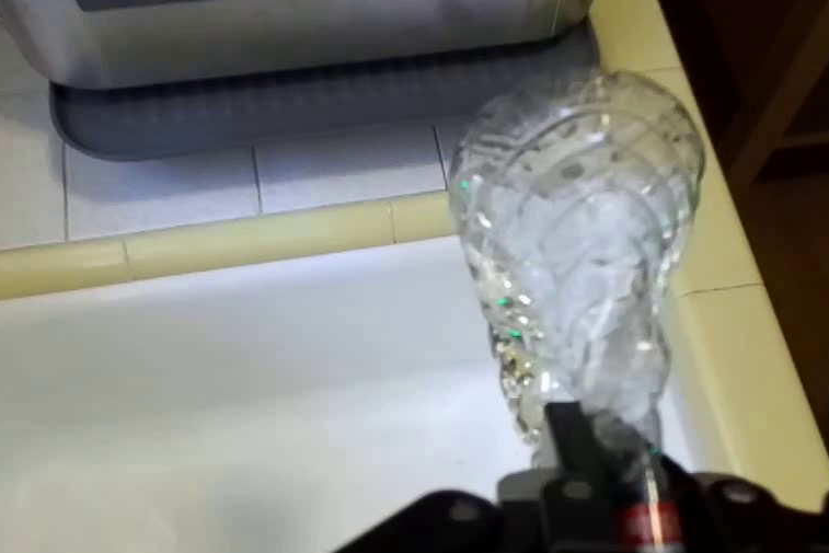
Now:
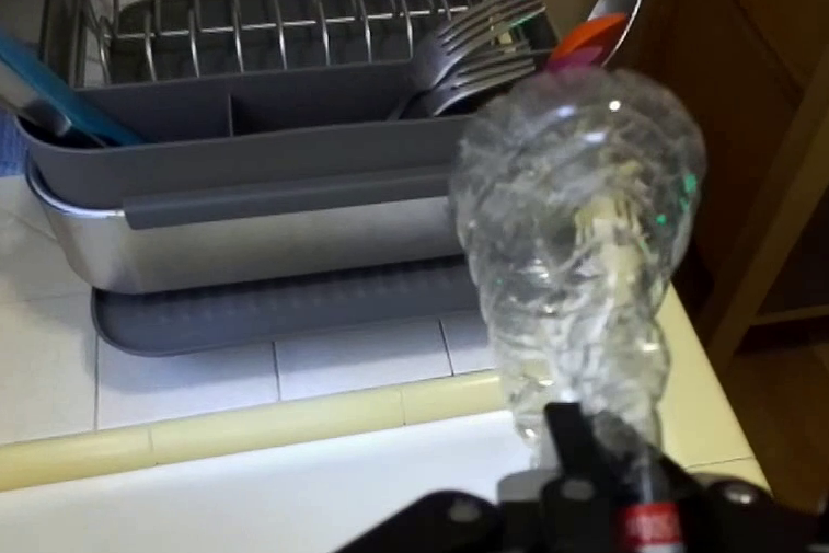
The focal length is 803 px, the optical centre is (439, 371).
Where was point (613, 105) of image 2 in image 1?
moved
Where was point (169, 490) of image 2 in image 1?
[149, 306]
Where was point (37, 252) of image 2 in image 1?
out of view
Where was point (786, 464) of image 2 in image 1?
[797, 297]
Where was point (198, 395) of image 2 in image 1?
[175, 206]
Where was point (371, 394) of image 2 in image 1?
[360, 209]
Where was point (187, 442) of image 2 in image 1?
[165, 257]
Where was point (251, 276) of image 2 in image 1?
[224, 71]
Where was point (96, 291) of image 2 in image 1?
[55, 87]
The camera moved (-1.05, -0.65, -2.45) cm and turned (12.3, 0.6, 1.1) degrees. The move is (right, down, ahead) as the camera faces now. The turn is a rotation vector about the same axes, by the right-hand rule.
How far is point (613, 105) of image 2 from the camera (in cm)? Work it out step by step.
In image 1: it moved, so can't triangulate
Depth: about 16.5 cm
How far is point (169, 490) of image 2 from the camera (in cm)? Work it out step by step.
In image 1: (149, 306)
Lens distortion: small
With the camera's turn undone = (149, 306) rotated by (-12.3, -0.6, -1.1) degrees = (138, 485)
Disparity in x = 138 - 169 = -31 px
Pixels from centre = 138 - 439 = -301 px
Depth = (focal length * move right - pixels from centre * move ahead) / disparity = (803 * (-1.05) - (-301) * (-2.45)) / (-31) = (-843.15 - 737.45) / (-31) = -1580.6 / (-31) = 51.0 cm
